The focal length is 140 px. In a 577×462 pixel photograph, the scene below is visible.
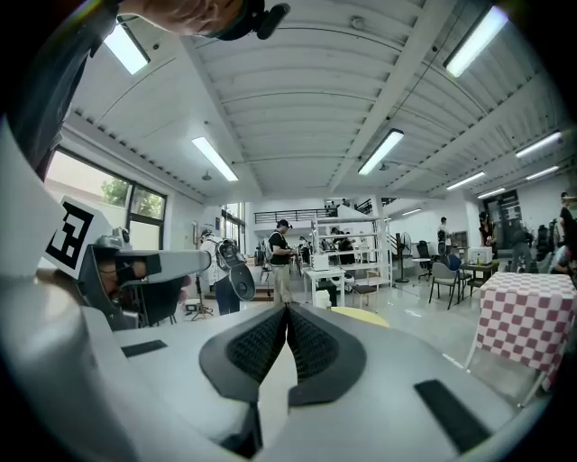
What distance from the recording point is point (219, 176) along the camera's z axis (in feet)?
9.38

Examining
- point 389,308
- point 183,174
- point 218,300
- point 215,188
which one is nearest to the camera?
point 218,300

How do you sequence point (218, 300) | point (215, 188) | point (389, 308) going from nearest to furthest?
point (218, 300)
point (389, 308)
point (215, 188)

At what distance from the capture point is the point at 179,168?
2.24 meters

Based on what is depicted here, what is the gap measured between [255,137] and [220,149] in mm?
645

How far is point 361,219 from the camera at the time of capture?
363.0 centimetres

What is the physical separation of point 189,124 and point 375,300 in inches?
177.19

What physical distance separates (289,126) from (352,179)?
2.42 meters

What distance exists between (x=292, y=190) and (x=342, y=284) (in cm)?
289.6

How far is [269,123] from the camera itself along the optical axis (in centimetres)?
162.8

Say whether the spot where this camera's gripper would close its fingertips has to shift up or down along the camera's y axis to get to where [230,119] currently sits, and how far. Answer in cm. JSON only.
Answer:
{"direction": "up", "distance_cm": 163.0}

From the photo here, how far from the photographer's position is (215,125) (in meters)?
1.46

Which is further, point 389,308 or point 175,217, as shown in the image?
point 175,217

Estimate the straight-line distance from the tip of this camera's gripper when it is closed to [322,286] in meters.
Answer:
2.48

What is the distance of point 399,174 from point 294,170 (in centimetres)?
289.2

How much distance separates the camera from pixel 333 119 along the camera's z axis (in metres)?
1.57

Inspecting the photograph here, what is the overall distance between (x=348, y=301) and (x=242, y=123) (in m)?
3.71

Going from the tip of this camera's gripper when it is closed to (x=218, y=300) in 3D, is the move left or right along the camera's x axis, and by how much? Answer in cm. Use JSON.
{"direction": "left", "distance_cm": 93.7}

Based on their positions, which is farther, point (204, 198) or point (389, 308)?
point (204, 198)

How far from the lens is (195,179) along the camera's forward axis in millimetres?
2769

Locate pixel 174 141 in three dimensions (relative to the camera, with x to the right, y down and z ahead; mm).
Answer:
(-1842, -1499, 1547)

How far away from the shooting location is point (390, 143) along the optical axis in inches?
56.97

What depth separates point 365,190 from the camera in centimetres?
379.4

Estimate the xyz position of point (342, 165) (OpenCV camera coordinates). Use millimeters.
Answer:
(1170, -1497, 2676)

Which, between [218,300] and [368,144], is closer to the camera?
[218,300]

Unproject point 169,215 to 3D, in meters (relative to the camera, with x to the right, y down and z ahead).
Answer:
(-2.741, -0.436, 2.540)

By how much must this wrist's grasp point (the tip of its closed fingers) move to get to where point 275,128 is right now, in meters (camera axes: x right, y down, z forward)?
(-0.191, -1.642, 1.636)
